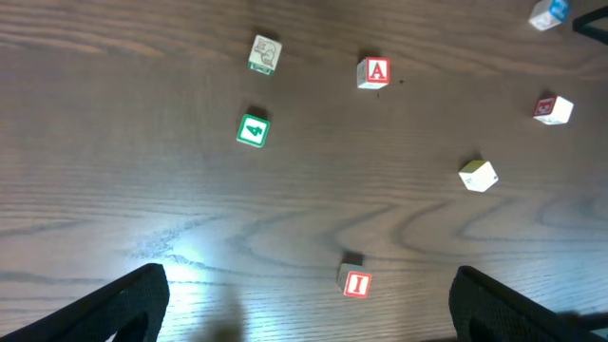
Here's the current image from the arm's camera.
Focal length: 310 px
Operator: Specify the displacement of the fingertips to the block near (374, 66), resolved along the gripper's left-right, up-down and forward-back axes. Reply in plain English.
Robot: 3.2 inches right, 0.9 inches up and 12.2 inches forward, relative to the hand.
Operator: Are my fingertips within 30 inches of the red-marked cube near (353, 276)?
Robot: yes
